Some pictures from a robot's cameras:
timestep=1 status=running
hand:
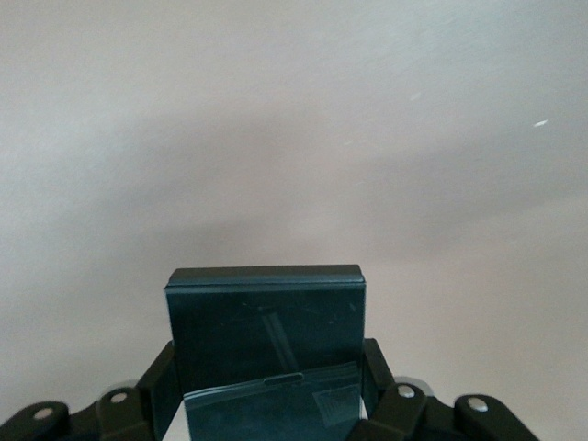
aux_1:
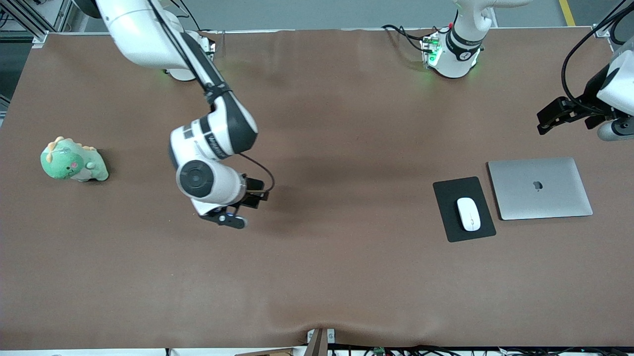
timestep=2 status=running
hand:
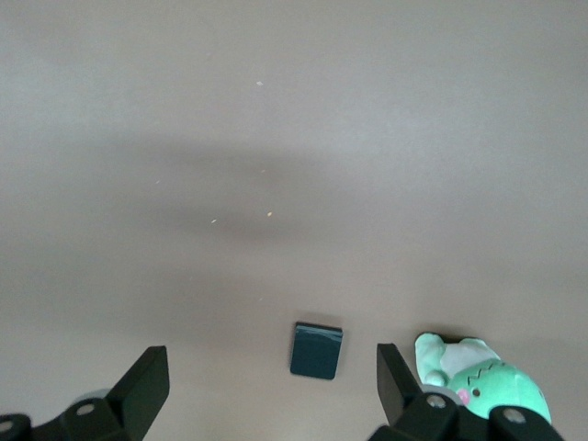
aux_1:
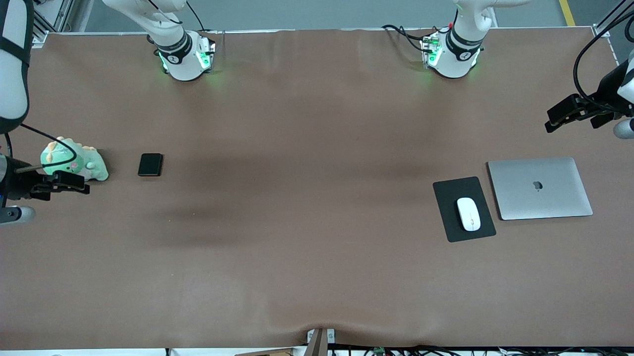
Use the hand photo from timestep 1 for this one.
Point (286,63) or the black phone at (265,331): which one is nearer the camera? Should be the black phone at (265,331).
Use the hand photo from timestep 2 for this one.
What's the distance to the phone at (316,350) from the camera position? Its depth is about 54.0 cm.
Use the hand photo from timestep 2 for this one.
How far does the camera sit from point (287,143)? Looks like 48.8 cm.
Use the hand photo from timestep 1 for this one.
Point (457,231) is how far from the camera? Around 29.2 cm.
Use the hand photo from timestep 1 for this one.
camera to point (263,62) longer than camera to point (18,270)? no
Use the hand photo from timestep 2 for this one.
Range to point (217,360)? 56.8 cm.
